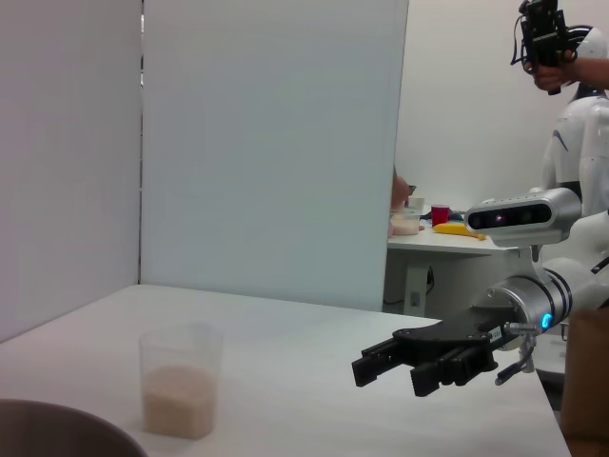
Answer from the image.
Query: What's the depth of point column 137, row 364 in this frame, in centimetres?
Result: Approx. 63.3cm
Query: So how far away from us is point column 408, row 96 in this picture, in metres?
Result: Approx. 2.481m
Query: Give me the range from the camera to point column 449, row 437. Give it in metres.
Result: Approx. 0.505m
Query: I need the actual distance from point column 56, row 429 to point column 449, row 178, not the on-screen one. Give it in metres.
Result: Approx. 2.287m
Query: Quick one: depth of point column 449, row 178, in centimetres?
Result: Approx. 249.0cm
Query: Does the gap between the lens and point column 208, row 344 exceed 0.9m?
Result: No
